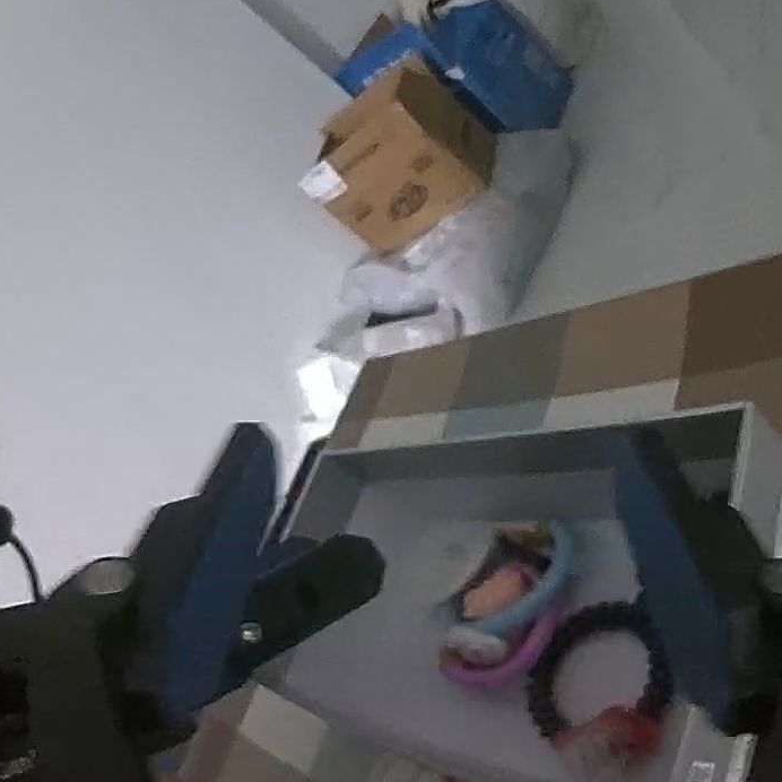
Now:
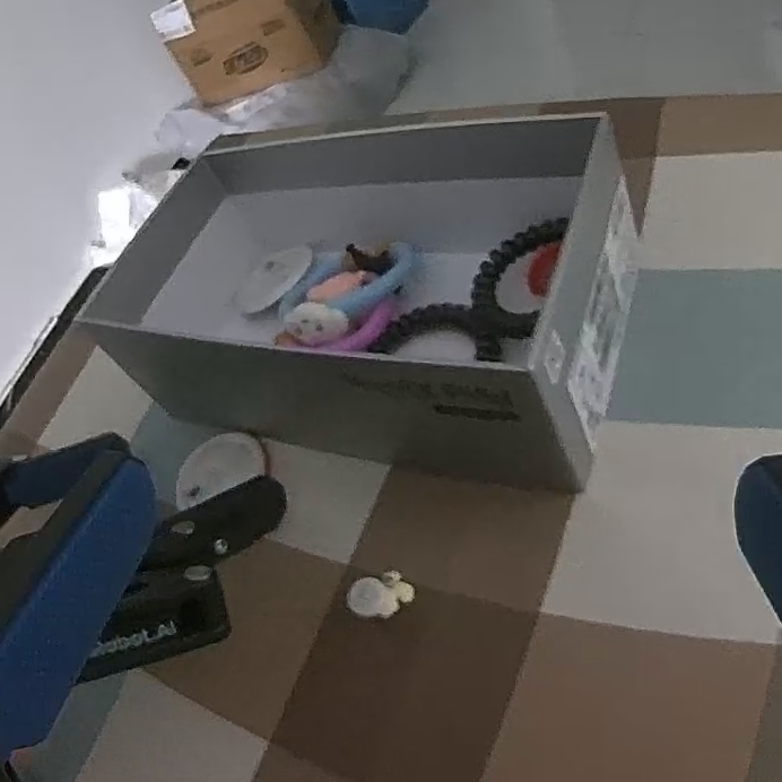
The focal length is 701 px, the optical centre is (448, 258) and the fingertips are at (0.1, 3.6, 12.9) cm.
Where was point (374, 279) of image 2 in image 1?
[535, 581]
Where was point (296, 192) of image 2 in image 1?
[435, 481]
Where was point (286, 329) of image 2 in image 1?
[449, 645]
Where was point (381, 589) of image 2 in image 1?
out of view
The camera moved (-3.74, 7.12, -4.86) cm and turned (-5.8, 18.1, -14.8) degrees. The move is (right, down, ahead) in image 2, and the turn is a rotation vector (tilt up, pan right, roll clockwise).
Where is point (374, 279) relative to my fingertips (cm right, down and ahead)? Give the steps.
Match in image 1: (535, 581)
Lens distortion: too large to triangulate
Depth ≈ 25.6 cm
Right of the camera = (x - centre x) × depth / focal length = (374 - 448) × 25.6 / 701 = -2.7 cm
Down from the camera = (y - centre y) × depth / focal length = (279 - 258) × 25.6 / 701 = 0.8 cm
Offset = (right, down, depth) - fingertips = (-2.7, 0.8, 25.6) - (0.1, 3.6, 12.9) = (-2.8, -2.8, 12.7) cm
Would the fingertips close on that exact spot? no
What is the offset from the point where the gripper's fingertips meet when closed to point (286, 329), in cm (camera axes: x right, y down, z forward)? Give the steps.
Match in image 1: (449, 645)
Lens distortion: too large to triangulate
Depth ≈ 26.0 cm
Right of the camera = (x - centre x) × depth / focal length = (286 - 448) × 26.0 / 701 = -6.0 cm
Down from the camera = (y - centre y) × depth / focal length = (329 - 258) × 26.0 / 701 = 2.6 cm
Offset = (right, down, depth) - fingertips = (-6.0, 2.6, 26.0) - (0.1, 3.6, 12.9) = (-6.1, -1.0, 13.1) cm
Would the fingertips close on that exact spot? no
